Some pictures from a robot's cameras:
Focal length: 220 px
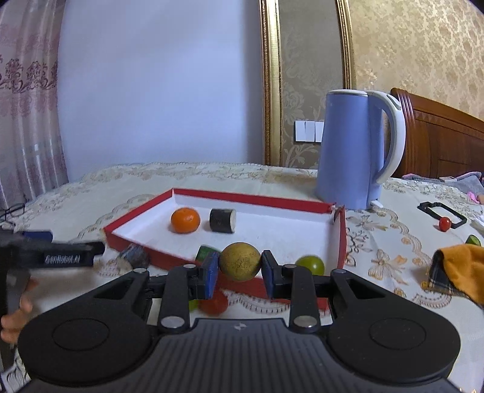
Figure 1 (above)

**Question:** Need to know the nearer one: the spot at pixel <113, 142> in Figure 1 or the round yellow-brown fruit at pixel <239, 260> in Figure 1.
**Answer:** The round yellow-brown fruit at pixel <239, 260> in Figure 1.

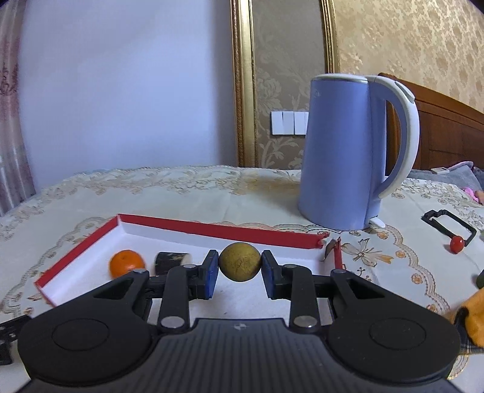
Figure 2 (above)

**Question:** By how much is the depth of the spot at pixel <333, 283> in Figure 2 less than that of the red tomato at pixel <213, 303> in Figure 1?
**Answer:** 11.1 centimetres.

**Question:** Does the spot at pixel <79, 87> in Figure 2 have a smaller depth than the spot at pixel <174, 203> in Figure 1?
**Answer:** Nope.

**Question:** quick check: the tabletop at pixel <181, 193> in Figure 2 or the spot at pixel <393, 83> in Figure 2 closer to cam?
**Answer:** The spot at pixel <393, 83> in Figure 2.

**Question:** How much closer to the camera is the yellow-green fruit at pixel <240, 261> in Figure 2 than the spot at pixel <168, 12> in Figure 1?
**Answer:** 67.2 centimetres.

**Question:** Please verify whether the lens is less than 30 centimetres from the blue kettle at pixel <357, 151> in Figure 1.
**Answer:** Nope.

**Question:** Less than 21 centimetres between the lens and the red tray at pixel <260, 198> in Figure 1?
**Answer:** Nope.

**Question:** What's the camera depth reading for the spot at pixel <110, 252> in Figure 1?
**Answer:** 29.5 centimetres.

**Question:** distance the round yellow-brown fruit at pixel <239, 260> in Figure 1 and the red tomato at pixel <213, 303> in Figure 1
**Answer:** 8.8 centimetres.

